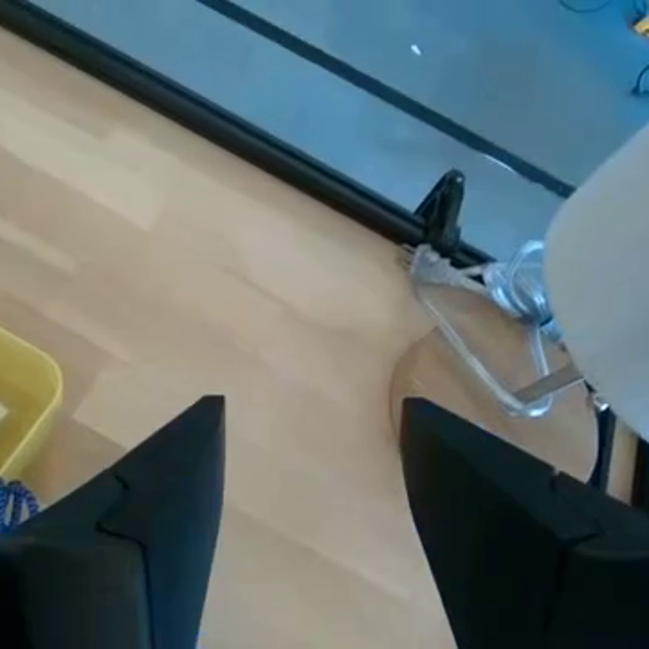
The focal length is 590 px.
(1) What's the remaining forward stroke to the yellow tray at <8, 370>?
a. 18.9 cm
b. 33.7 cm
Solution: a
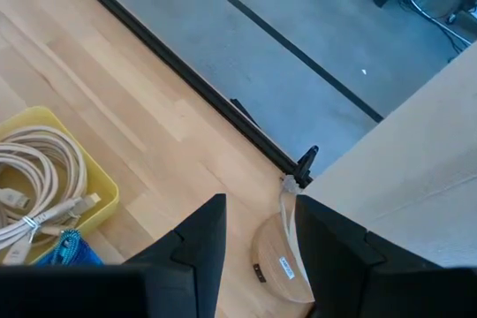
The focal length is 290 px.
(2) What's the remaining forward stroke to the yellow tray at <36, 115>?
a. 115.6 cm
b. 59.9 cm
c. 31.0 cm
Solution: c
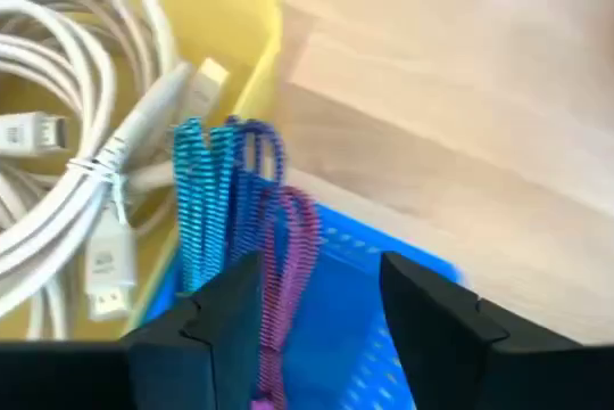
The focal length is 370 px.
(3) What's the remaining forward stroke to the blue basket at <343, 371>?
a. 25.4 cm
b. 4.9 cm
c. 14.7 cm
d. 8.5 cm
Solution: b
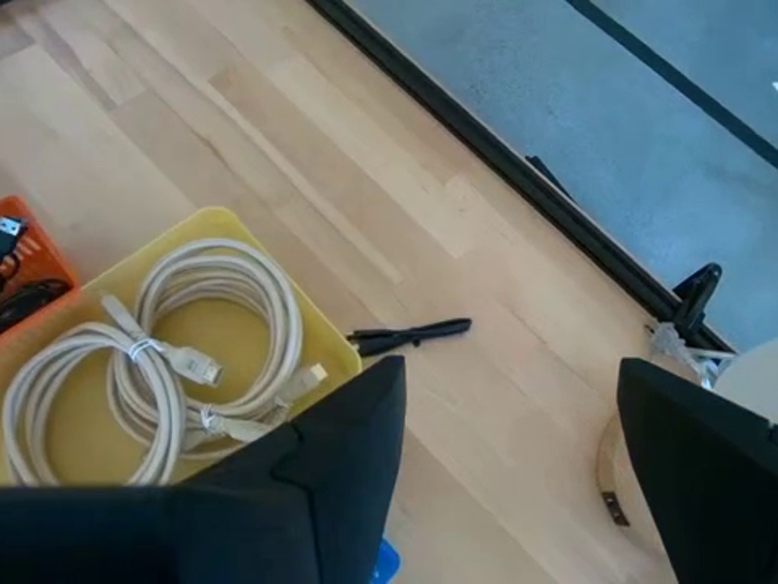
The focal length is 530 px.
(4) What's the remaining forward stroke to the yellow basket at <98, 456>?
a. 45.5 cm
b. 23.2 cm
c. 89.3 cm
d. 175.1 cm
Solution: b
